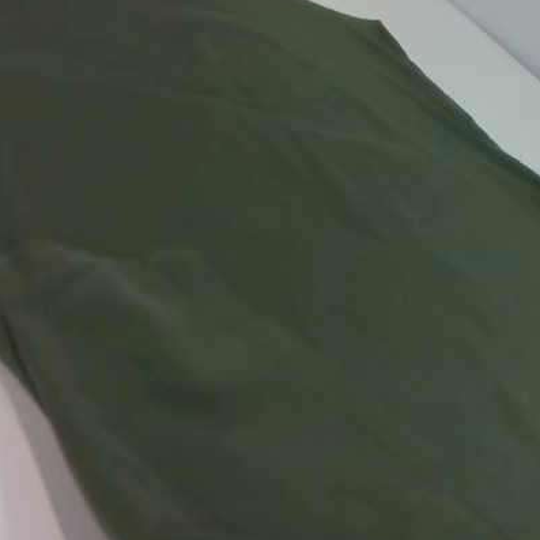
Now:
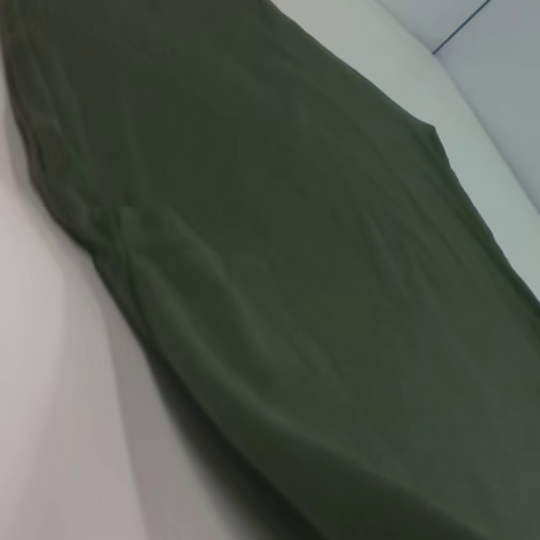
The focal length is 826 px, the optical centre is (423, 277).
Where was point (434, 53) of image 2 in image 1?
out of view
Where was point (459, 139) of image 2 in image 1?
[466, 61]
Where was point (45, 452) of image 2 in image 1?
out of view
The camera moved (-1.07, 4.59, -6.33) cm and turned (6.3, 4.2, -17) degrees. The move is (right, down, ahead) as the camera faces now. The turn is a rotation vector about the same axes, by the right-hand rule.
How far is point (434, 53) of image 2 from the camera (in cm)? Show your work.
Same point in image 1: out of view, so can't triangulate
Estimated depth ~ 136.1 cm
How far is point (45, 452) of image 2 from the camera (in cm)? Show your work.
Same point in image 1: out of view, so can't triangulate
Estimated depth ~ 22.6 cm
